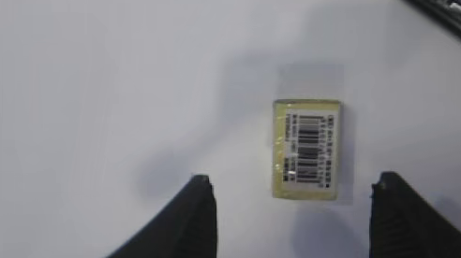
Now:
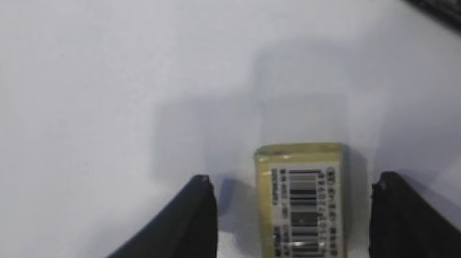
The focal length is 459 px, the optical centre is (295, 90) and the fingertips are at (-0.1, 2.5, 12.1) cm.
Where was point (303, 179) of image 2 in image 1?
[309, 122]
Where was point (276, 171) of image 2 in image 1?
[290, 116]
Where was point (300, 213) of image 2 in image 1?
[305, 148]
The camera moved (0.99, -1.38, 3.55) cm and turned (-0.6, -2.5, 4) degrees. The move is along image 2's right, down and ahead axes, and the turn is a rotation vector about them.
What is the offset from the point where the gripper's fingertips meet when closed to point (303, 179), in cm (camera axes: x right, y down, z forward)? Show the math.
Match in image 1: (309, 122)
Lens distortion: small
Without the rotation = (309, 122) rotated by (0.6, 2.5, -4) degrees = (331, 115)
Shift in y = 115 − 179 = -64 px
Pixels from centre = 115 − 90 = 25 px
Depth = (focal length × move down − pixels from centre × move ahead) ÷ shift = (459 × (-1.38) − 25 × 3.55) ÷ (-64) = (-633.42 − 88.75) ÷ (-64) = -722.17 ÷ (-64) = 11.3 cm
Right of the camera = (x − centre x) × depth ÷ focal length = (303 − 295) × 11.3 ÷ 459 = 0.2 cm
Down from the camera = (y − centre y) × depth ÷ focal length = (179 − 90) × 11.3 ÷ 459 = 2.2 cm
Offset = (right, down, depth) − fingertips = (0.2, 2.2, 11.3) − (-0.1, 2.5, 12.1) = (0.3, -0.3, -0.8) cm
Would the fingertips close on that exact spot? yes
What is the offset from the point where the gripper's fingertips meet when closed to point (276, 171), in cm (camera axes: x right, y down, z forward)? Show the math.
Match in image 1: (290, 116)
Lens distortion: small
Without the rotation = (290, 116) rotated by (0.6, 2.5, -4) degrees = (312, 111)
Shift in y = 111 − 171 = -60 px
Pixels from centre = 111 − 90 = 21 px
Depth = (focal length × move down − pixels from centre × move ahead) ÷ shift = (459 × (-1.38) − 21 × 3.55) ÷ (-60) = (-633.42 − 74.55) ÷ (-60) = -707.97 ÷ (-60) = 11.8 cm
Right of the camera = (x − centre x) × depth ÷ focal length = (276 − 295) × 11.8 ÷ 459 = -0.5 cm
Down from the camera = (y − centre y) × depth ÷ focal length = (171 − 90) × 11.8 ÷ 459 = 2.1 cm
Offset = (right, down, depth) − fingertips = (-0.5, 2.1, 11.8) − (-0.1, 2.5, 12.1) = (-0.4, -0.4, -0.3) cm
Would the fingertips close on that exact spot? yes
